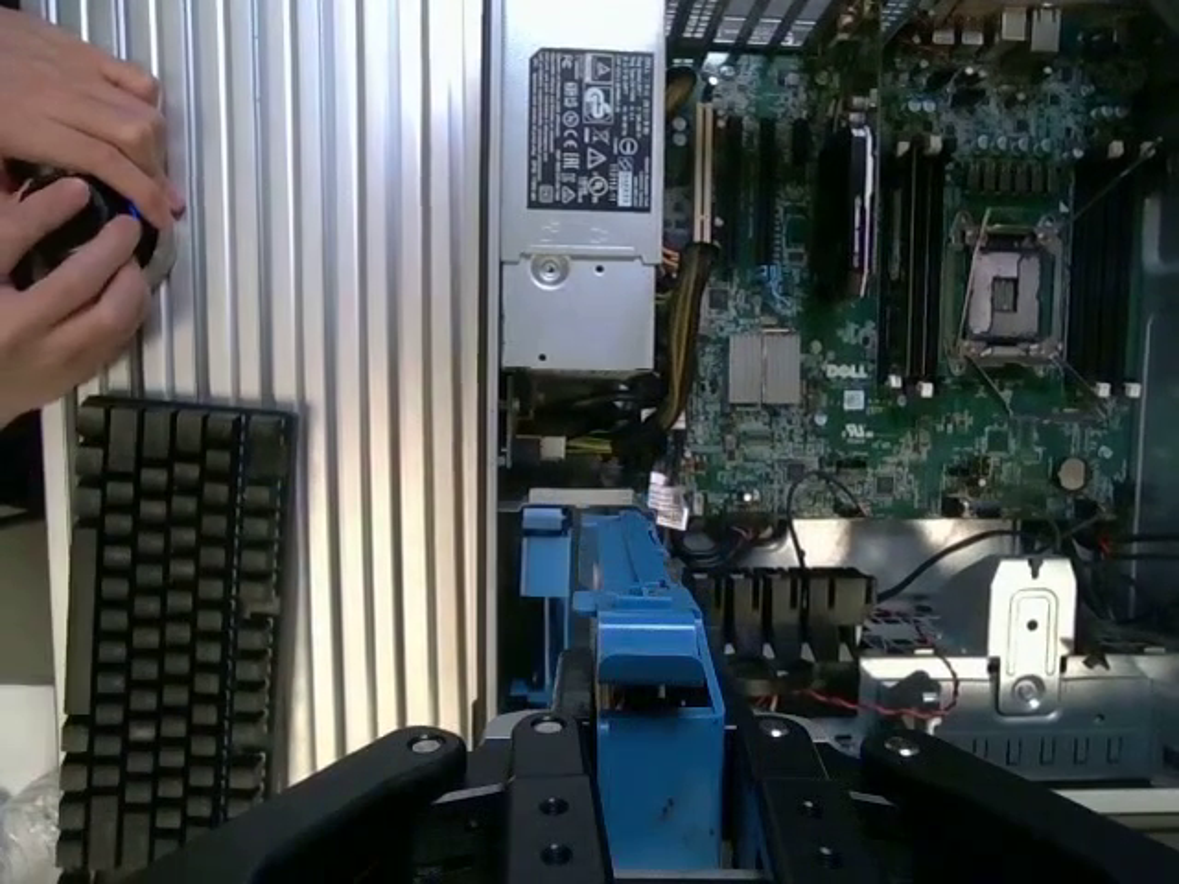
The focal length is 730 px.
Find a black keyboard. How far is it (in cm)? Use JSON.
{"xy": [181, 496], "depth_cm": 42.5}
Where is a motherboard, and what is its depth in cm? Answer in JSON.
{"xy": [918, 323], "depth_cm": 44.7}
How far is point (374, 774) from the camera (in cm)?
9.2
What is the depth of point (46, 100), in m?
0.397
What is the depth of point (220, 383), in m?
0.458
